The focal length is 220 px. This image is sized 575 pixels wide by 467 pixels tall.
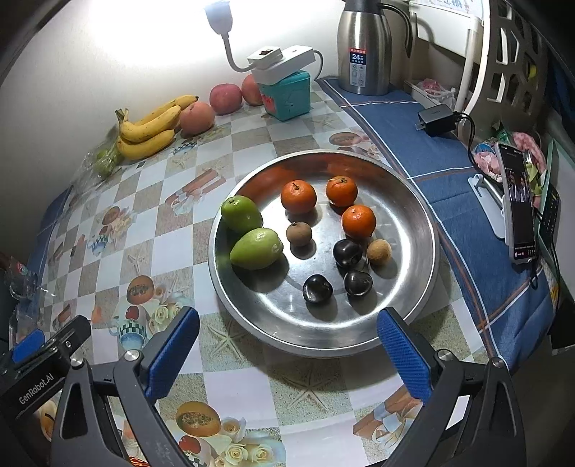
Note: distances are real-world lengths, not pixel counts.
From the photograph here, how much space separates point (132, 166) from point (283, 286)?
438 millimetres

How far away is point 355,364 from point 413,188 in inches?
7.69

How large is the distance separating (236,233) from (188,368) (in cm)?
15.6

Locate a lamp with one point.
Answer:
(219, 19)

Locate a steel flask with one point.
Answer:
[365,47]

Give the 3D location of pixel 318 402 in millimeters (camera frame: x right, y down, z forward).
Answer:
(29, 138, 159)

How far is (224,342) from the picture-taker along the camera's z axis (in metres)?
0.200

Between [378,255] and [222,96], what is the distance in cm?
43.2

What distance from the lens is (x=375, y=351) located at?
17.4 centimetres

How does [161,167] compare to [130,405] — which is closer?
[130,405]

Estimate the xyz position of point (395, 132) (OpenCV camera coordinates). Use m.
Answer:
(0.191, -0.200, 0.315)

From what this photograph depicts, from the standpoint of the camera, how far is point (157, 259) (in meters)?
0.258

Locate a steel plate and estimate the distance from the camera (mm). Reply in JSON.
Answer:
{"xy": [413, 294], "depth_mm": 178}

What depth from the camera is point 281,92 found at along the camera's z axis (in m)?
0.306

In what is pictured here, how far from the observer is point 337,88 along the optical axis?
419 mm

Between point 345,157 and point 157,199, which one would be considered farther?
point 157,199

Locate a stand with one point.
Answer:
(488, 209)

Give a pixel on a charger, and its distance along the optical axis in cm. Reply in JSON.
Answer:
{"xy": [436, 117], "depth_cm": 27.3}

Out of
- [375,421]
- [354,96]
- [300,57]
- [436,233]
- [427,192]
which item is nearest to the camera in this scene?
[375,421]

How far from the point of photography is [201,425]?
0.503 feet

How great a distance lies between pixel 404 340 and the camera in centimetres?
7.7

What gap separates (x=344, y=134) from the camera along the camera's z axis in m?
0.320
